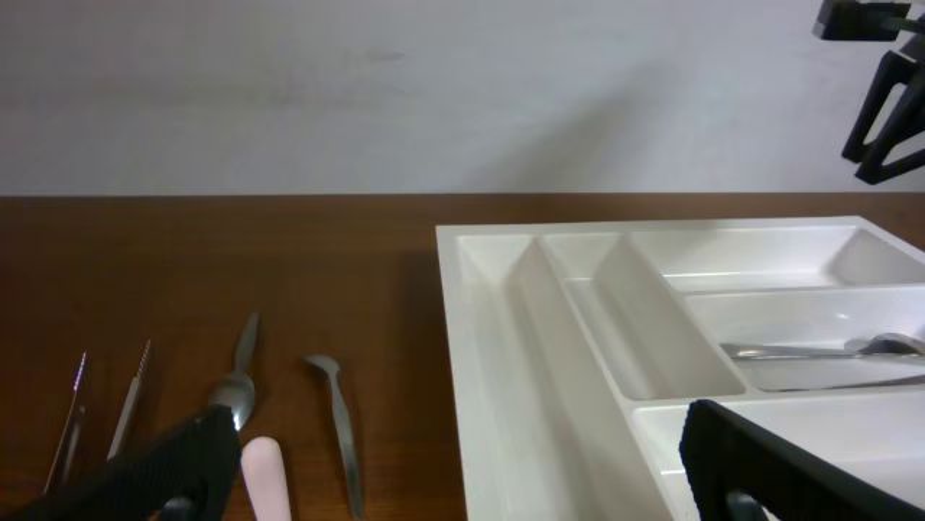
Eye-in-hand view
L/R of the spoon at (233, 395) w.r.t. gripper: Left.
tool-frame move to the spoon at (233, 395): Left 0.150 m, down 0.140 m and forward 0.163 m.
